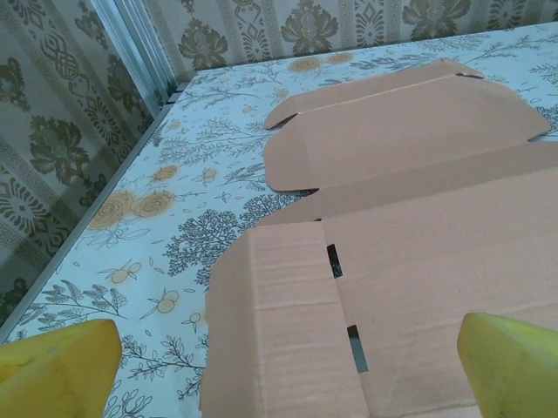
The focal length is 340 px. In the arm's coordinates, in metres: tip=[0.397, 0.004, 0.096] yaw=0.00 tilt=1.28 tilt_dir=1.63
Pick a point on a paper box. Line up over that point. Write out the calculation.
Paper box: pixel (423, 231)
Where the gripper would land: (317, 405)
Error right in the picture ≈ 0.062 m
Error up in the picture ≈ 0.077 m
Picture right, in the arm's axes = (cos(yaw), sin(yaw)) = (cos(0.00), sin(0.00)) = (1.000, 0.000)
Picture up, in the arm's axes = (-sin(yaw), cos(yaw)) = (0.000, 1.000)
Move = error right · picture right + error up · picture up = 0.062 · (1.000, 0.000) + 0.077 · (0.000, 1.000) = (0.062, 0.077) m
New position = tip + move = (0.397, 0.004) + (0.062, 0.077) = (0.459, 0.081) m
Distance to move = √(0.062² + 0.077²) = 0.099 m
Lined up already (within 0.02 m)? 0.099 ≥ 0.02, so no
